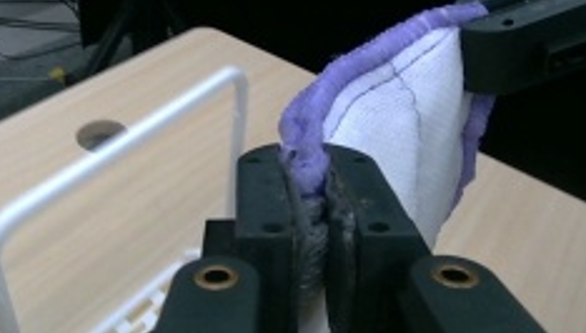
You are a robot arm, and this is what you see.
<question>Camera distance of the spot at pixel (349,151)?</question>
<answer>approx. 0.107 m</answer>
<question>Say the depth of the spot at pixel (81,13).</question>
<answer>approx. 1.471 m</answer>
<question>For the spot at pixel (108,28) and the spot at pixel (8,146), which is farther from the camera?</question>
<answer>the spot at pixel (108,28)</answer>
<question>depth of the spot at pixel (344,81) relative to the spot at pixel (504,294), how much more</question>
<answer>approx. 0.065 m</answer>
<question>The spot at pixel (349,151) and the spot at pixel (381,226): distance?</question>
<answer>approx. 0.029 m</answer>
<question>What's the as-the-crow-flies distance from the spot at pixel (108,28) to the spot at pixel (8,146)?</question>
<answer>approx. 1.088 m</answer>
<question>Report the depth value at the spot at pixel (381,226).</question>
<answer>approx. 0.079 m</answer>
